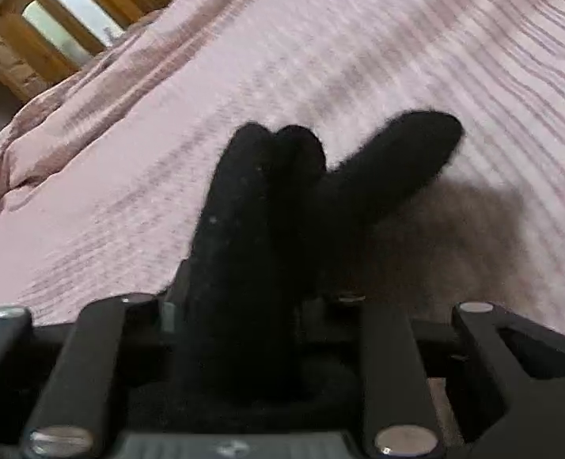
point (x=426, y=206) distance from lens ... 213 millimetres
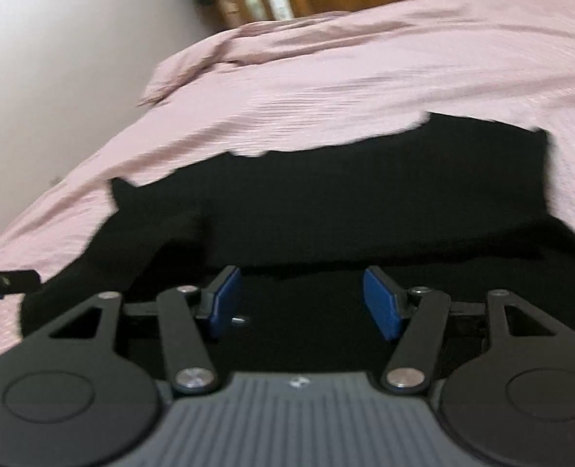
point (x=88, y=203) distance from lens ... 532 millimetres
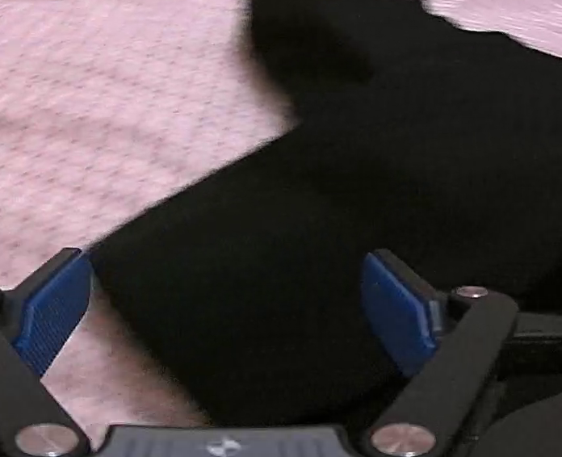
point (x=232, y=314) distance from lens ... 210 millimetres
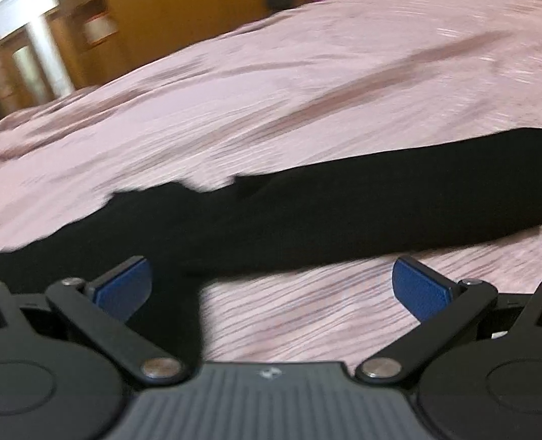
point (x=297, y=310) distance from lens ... 222 millimetres
